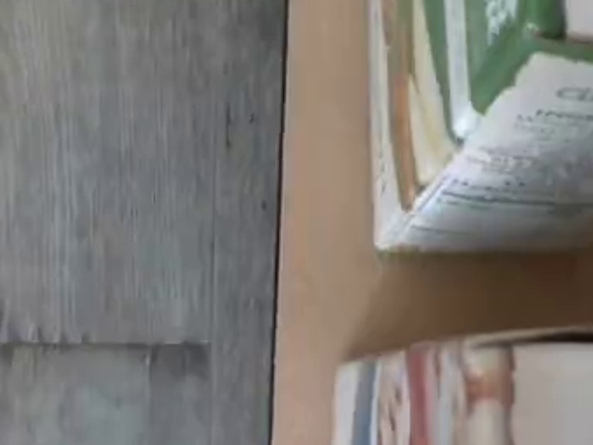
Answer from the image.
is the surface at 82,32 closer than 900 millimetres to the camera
yep

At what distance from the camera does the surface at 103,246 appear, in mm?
404

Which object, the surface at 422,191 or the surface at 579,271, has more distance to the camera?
surface at 579,271

